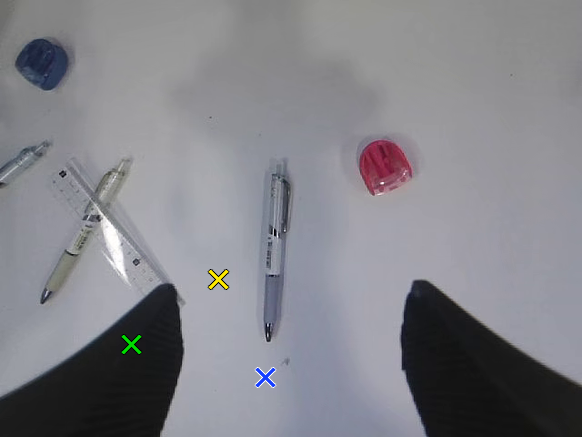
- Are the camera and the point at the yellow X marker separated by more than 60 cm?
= Nope.
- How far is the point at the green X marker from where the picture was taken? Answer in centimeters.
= 8.7
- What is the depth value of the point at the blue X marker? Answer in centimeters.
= 38.1
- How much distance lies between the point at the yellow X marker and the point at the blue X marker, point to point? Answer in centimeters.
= 9.1
